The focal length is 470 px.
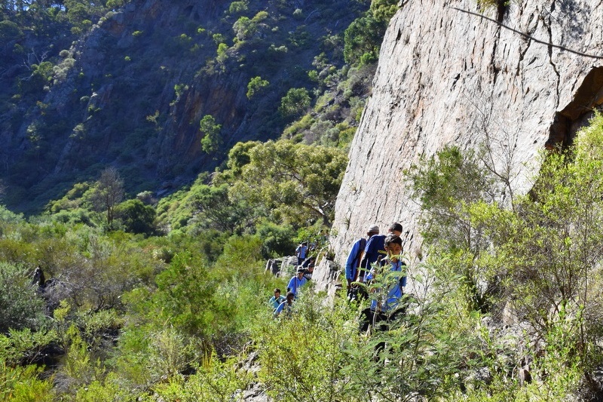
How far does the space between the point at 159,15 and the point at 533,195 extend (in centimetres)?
7953

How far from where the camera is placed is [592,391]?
312cm

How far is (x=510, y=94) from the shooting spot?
6.86m

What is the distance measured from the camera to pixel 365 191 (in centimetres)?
1193

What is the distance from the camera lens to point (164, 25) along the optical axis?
73.8 m

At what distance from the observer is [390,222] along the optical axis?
9.47 m

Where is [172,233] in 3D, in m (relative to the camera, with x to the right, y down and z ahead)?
(-9.51, 2.40, 34.53)

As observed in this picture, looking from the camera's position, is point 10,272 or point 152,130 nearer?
point 10,272

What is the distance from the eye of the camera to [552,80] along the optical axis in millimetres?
6199

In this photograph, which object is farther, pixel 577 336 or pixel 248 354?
pixel 248 354

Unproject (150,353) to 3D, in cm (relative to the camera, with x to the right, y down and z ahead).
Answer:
(-236, 238, 730)

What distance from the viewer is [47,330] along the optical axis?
12273 millimetres

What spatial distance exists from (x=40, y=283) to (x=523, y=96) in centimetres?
1603

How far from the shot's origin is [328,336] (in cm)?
349

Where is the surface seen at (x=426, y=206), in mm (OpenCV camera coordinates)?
(1642, 69, 6109)

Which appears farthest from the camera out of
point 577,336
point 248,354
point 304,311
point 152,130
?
point 152,130

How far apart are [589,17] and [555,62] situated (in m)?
0.62

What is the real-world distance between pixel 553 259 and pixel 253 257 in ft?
58.5

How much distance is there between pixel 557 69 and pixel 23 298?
13636 millimetres

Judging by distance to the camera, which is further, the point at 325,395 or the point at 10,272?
the point at 10,272

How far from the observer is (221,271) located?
55.4 ft

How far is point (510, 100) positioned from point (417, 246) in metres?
2.60

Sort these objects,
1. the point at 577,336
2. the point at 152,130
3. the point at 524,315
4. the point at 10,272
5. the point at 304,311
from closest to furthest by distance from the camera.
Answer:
the point at 577,336 → the point at 524,315 → the point at 304,311 → the point at 10,272 → the point at 152,130
